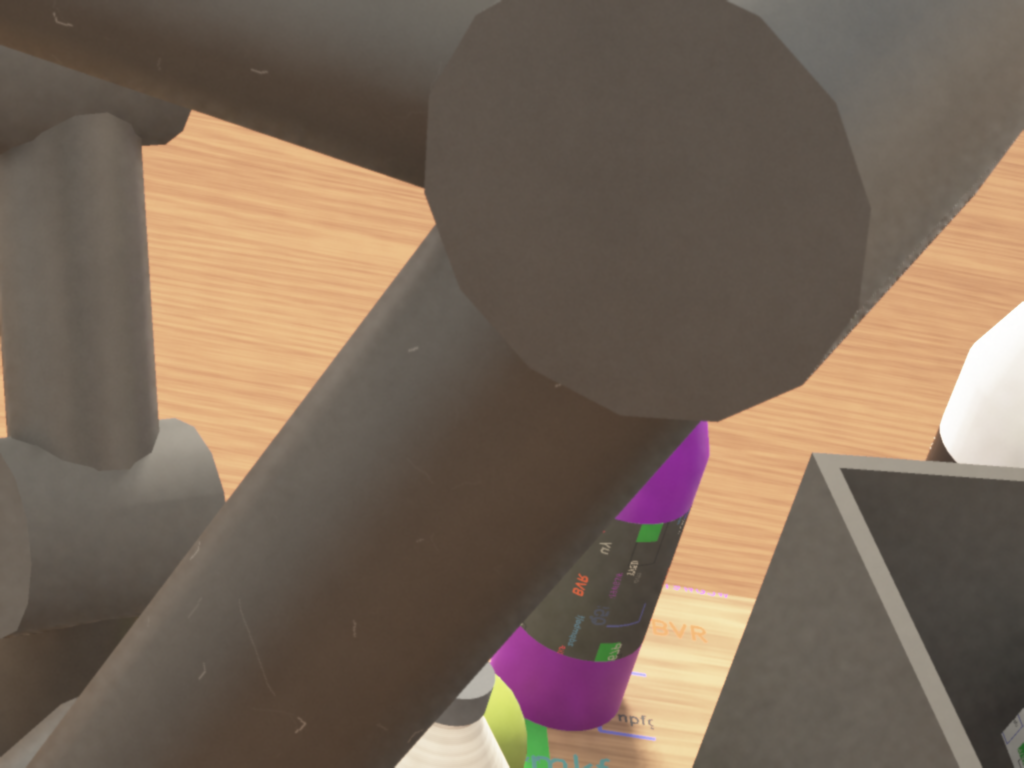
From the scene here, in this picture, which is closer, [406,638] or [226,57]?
[226,57]

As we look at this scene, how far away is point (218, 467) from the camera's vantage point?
263.3 cm

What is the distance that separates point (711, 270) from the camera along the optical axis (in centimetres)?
65.2

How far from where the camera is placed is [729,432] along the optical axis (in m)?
2.88

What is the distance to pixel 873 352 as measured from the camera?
305.5 cm

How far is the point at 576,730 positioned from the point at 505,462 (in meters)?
0.63

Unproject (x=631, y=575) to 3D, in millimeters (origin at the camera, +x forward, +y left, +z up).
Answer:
(1291, -50, -80)

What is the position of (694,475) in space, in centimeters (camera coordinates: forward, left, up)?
(127.3, -7.5, -3.7)

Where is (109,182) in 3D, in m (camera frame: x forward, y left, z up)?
(1.102, 0.143, 0.071)

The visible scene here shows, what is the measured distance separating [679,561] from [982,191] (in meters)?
0.87

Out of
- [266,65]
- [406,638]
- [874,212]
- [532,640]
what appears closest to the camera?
[874,212]

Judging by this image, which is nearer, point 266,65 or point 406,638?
point 266,65

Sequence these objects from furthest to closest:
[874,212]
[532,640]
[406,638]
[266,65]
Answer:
[532,640], [406,638], [266,65], [874,212]

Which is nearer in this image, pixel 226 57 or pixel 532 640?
pixel 226 57

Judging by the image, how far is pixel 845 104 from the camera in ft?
2.05

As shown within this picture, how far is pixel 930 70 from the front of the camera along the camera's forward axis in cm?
66.3

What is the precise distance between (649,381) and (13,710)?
0.54 m

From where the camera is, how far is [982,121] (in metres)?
0.69

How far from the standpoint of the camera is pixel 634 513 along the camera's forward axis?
1.27 meters

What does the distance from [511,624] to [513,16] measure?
0.611 feet

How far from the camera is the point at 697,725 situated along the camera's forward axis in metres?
1.36

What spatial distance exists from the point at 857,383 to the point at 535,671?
171.2cm
